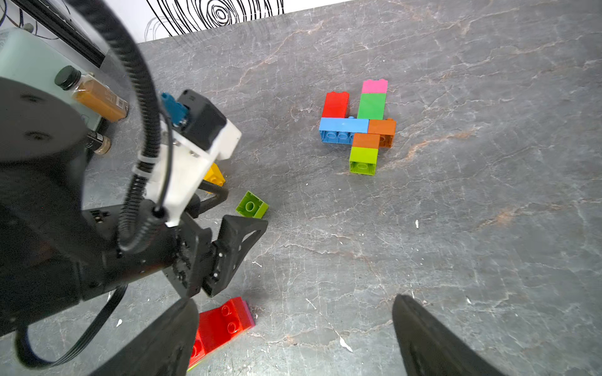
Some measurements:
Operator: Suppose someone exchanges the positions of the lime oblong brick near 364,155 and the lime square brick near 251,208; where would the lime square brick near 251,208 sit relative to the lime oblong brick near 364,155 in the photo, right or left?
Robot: Right
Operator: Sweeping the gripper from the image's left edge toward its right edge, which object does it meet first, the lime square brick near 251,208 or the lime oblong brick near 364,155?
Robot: The lime square brick
